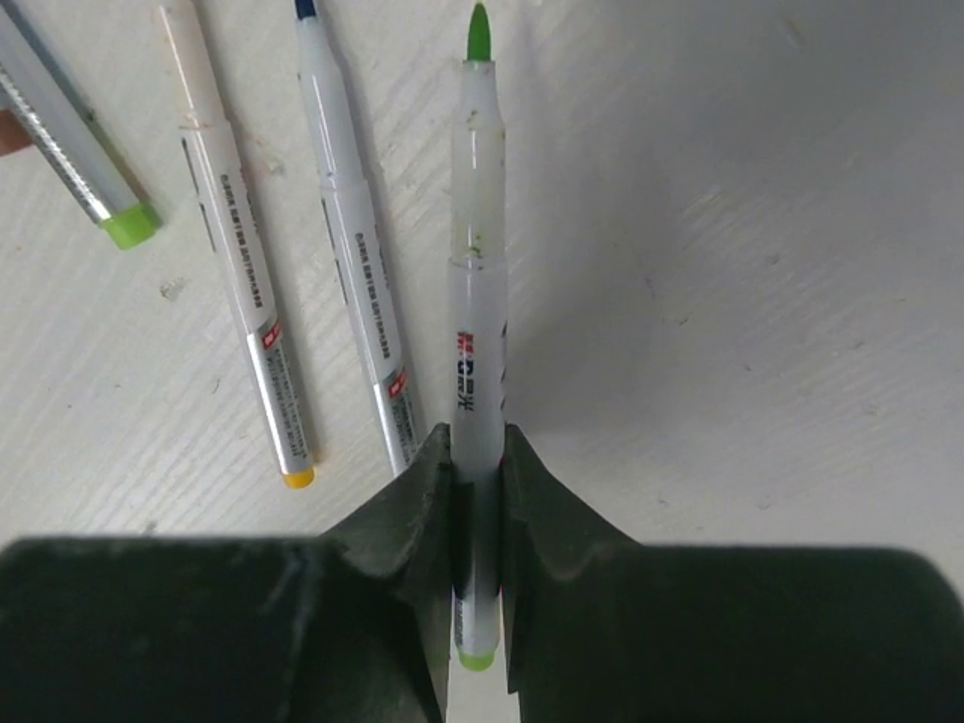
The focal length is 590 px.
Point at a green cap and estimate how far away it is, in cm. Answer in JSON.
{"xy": [136, 225], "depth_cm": 13.2}
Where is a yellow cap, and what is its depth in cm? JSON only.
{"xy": [298, 481], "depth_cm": 16.8}
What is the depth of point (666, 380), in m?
0.135
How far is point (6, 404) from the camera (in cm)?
18.7
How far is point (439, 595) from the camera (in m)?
0.085
